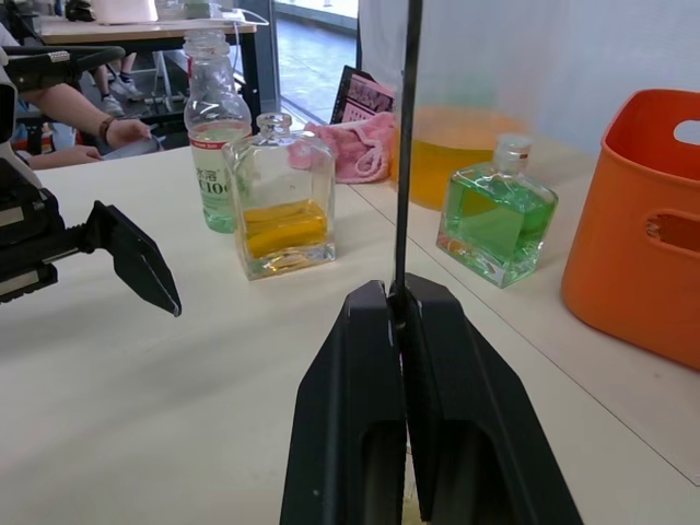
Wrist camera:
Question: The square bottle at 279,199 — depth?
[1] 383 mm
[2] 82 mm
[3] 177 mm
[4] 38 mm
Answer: 1

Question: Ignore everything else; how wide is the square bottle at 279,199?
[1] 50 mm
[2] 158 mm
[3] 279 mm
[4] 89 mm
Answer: 4

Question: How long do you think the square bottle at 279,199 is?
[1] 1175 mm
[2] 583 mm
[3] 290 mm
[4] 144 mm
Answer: 4

